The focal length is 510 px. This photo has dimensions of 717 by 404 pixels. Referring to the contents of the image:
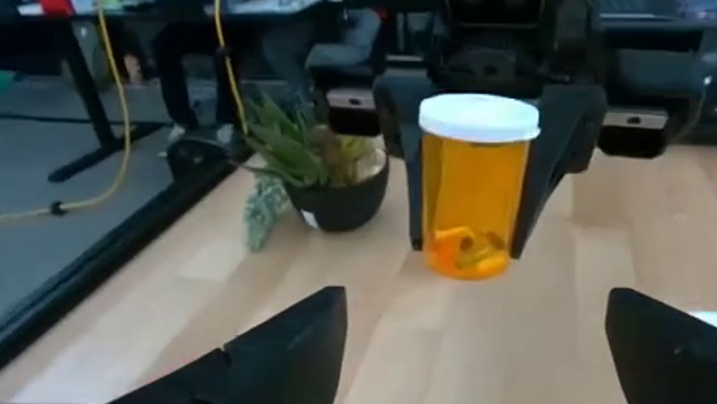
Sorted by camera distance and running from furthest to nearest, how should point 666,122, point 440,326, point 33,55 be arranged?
point 33,55, point 440,326, point 666,122

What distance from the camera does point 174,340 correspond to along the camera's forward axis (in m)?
0.374

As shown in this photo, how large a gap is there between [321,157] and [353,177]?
0.035 m

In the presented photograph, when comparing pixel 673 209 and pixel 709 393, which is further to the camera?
pixel 673 209

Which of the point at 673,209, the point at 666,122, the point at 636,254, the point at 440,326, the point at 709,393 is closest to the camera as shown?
the point at 709,393

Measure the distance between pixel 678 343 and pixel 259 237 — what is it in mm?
421

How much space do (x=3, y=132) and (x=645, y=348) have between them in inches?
148.43

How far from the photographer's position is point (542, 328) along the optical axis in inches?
13.45

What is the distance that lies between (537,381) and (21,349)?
0.356m

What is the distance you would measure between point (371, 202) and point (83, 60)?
2.662 meters

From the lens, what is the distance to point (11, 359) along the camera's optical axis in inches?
14.72

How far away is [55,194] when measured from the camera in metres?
2.422

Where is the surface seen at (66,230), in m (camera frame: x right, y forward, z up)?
(-1.140, 2.133, -0.118)

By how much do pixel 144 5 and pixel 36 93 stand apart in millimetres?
2316

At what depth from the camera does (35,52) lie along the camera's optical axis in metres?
3.873

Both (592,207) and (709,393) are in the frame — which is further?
(592,207)

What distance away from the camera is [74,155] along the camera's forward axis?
2.807 m

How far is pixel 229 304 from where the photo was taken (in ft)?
1.321

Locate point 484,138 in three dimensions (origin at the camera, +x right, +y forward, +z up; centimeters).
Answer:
(4.4, 17.2, 2.2)

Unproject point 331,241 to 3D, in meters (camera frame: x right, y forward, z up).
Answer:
(-0.023, 0.463, -0.036)

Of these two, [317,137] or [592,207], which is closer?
[317,137]

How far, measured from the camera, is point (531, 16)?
0.741 feet

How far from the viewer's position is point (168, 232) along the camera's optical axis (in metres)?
0.504
